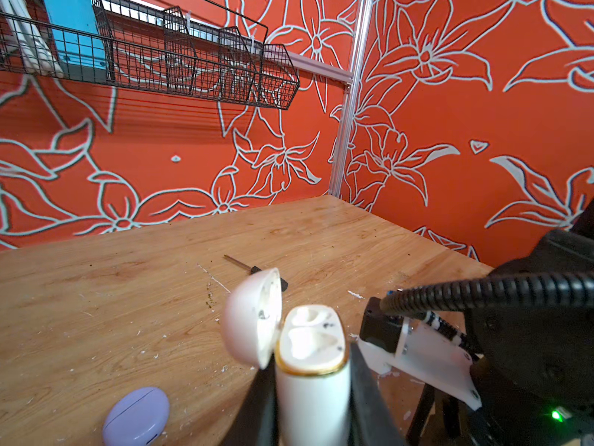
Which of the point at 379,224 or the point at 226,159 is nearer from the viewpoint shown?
the point at 226,159

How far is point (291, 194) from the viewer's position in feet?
2.898

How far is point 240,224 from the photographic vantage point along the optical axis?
25.29 inches

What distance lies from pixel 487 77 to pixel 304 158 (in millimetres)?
543

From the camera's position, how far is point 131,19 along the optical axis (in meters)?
0.448

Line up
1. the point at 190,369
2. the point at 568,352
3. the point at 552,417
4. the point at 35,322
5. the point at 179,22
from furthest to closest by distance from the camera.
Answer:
1. the point at 179,22
2. the point at 35,322
3. the point at 190,369
4. the point at 552,417
5. the point at 568,352

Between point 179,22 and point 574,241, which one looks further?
point 179,22

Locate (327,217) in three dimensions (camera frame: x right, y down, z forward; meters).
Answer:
(0.097, -0.017, 0.751)

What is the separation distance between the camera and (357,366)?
8.1 cm

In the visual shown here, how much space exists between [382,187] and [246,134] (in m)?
0.484

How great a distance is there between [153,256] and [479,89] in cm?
83.5

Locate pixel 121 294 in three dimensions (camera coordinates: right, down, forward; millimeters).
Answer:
(-260, 99, 391)

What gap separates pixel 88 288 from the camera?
0.395 meters

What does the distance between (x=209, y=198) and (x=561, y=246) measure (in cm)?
68.9

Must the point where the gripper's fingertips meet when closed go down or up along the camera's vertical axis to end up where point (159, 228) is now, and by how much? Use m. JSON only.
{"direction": "up", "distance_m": 0.038}

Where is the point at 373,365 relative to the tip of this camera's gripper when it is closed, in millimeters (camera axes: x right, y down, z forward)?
(59, 61, 110)

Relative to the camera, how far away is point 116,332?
0.334m

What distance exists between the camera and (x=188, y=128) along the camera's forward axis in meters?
0.596

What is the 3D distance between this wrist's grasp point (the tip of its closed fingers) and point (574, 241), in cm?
12.5

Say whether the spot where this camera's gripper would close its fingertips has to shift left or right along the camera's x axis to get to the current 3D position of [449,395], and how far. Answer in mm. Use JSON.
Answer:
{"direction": "right", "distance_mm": 110}

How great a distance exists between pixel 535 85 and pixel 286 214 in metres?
0.663

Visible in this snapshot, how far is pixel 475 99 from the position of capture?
0.612 metres

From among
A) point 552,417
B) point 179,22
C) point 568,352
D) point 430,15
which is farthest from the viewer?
point 430,15

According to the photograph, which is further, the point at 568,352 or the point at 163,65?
the point at 163,65

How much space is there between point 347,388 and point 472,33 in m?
0.837

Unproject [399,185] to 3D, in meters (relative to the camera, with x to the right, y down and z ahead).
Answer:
(0.345, -0.118, 0.813)

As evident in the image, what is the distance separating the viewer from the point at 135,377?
0.939ft
